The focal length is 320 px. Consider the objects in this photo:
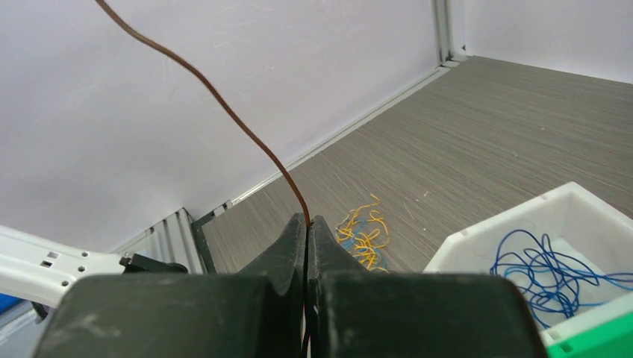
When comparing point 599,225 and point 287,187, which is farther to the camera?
point 287,187

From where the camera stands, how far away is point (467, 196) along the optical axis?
45.5 cm

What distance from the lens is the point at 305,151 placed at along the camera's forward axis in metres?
0.743

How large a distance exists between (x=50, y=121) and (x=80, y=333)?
0.635 meters

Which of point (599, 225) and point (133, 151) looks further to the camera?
point (133, 151)

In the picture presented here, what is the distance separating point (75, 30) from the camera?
47.5cm

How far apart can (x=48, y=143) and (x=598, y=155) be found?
0.824 metres

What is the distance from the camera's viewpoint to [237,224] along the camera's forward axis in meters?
0.586

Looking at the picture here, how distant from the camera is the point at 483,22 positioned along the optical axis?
2.242 ft

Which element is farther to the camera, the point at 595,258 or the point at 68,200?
the point at 68,200

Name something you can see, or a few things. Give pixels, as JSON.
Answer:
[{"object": "cable", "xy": [216, 93]}]

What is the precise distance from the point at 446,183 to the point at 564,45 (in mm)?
359

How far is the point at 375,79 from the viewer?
0.762m

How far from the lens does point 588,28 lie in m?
0.526

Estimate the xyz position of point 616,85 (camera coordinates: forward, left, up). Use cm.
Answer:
(50.8, -48.3, 15.5)

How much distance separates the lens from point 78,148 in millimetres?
548

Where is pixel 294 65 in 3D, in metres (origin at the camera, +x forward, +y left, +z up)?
(0.655, 0.037, 0.239)

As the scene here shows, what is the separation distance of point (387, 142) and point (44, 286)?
1.728ft
